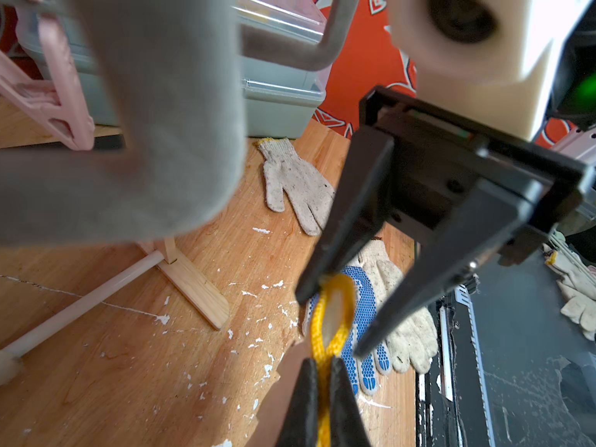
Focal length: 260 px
- Suppose you skip the blue-dotted glove @ column 362, row 375 except when it is nearer the camera than the plain off-white knit glove @ column 290, row 174. Do you skip the blue-dotted glove @ column 362, row 375?
= no
- If a plan requires the blue-dotted glove @ column 362, row 375 to be right of the gripper in the camera view, is that requirement met?
= yes
- Would the blue-dotted glove @ column 362, row 375 survive a crop that discards everything to the left of the gripper?
= yes
